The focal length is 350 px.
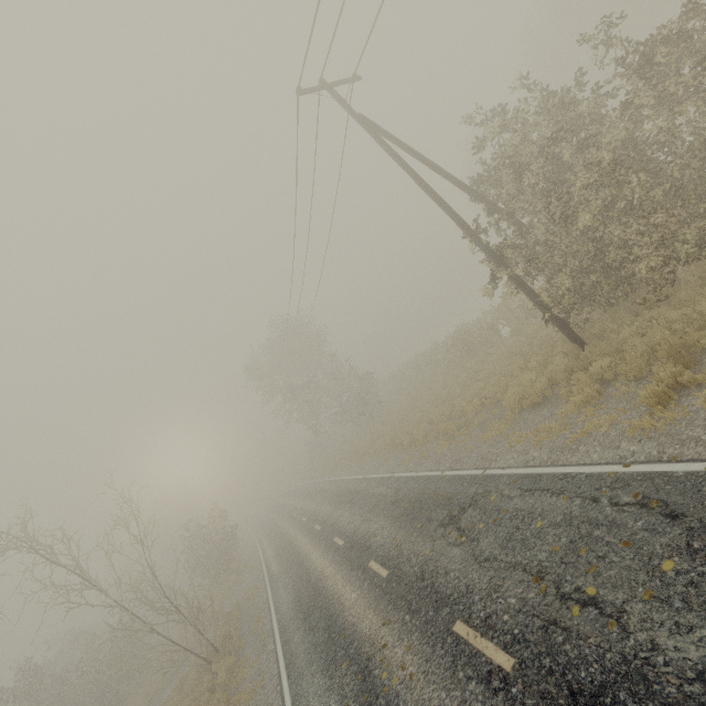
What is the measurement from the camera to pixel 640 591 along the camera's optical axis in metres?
4.32

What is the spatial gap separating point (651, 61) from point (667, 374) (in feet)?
23.5

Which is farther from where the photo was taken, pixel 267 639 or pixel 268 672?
pixel 267 639

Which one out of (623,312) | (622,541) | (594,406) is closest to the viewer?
(622,541)

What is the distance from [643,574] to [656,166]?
9561mm

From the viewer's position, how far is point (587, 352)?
9961 millimetres

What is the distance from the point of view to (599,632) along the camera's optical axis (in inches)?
170

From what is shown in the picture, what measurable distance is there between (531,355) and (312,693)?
12.5 meters

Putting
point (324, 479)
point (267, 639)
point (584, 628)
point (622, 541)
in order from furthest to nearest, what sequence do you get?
point (324, 479) → point (267, 639) → point (622, 541) → point (584, 628)

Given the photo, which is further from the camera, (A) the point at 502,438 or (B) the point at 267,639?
(B) the point at 267,639

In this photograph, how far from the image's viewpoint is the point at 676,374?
6859 mm

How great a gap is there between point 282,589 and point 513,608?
13.4 metres

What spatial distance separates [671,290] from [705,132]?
3763 mm

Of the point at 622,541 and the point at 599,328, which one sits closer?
the point at 622,541

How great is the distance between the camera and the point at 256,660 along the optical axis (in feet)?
40.9

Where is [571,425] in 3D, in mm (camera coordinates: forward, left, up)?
(8594, -5331, -1759)

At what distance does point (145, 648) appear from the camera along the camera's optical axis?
30.0 m

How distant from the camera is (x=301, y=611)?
12133 mm

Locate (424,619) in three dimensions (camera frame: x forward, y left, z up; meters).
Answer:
(6.93, -1.40, -5.23)

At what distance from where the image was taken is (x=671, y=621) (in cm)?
386

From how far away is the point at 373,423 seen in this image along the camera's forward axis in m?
33.8

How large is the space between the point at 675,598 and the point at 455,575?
13.2 feet
